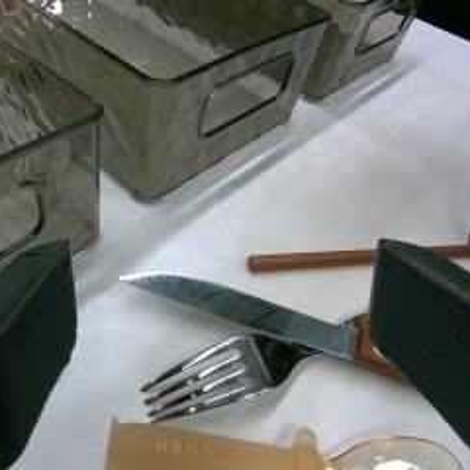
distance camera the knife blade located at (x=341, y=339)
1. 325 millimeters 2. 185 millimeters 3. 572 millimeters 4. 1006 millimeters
2. 185 millimeters
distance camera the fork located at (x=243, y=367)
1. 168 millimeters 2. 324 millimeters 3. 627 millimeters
1. 168 millimeters
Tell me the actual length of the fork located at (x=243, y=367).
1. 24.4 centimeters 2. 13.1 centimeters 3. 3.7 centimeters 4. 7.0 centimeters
4. 7.0 centimeters
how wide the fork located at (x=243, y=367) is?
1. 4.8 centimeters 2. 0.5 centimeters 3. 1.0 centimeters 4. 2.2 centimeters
4. 2.2 centimeters
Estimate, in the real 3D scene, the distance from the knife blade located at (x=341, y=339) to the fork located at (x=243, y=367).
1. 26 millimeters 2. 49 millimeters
2. 49 millimeters
